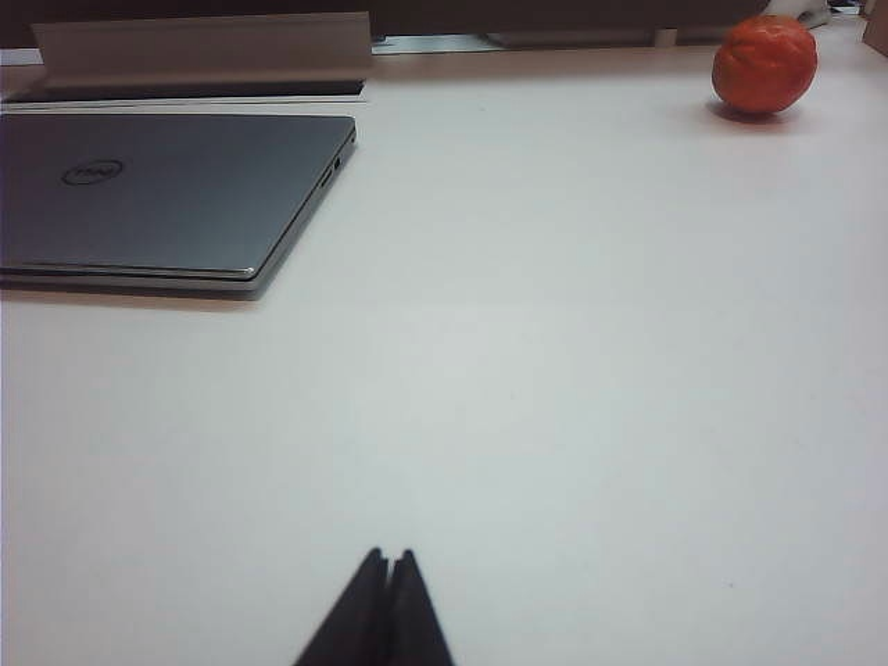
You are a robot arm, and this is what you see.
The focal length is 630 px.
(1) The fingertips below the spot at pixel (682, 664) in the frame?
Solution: No.
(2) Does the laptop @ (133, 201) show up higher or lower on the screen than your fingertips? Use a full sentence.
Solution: In the picture, the laptop @ (133, 201) appears higher than the fingertips.
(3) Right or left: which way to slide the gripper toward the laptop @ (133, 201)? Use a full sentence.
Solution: To center on the laptop @ (133, 201), the arm must translate left.
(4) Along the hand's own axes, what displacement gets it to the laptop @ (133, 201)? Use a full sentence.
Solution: In the tool frame, the offset from the fingertips to the laptop @ (133, 201) is 0.202 m left, 0.060 m down and 0.324 m forward.
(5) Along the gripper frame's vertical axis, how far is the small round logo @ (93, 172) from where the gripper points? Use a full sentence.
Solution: In the gripper's own frame, the vertical correction needed to align with the small round logo @ (93, 172) is 0.056 m down.
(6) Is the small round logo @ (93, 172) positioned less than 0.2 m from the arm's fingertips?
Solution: no
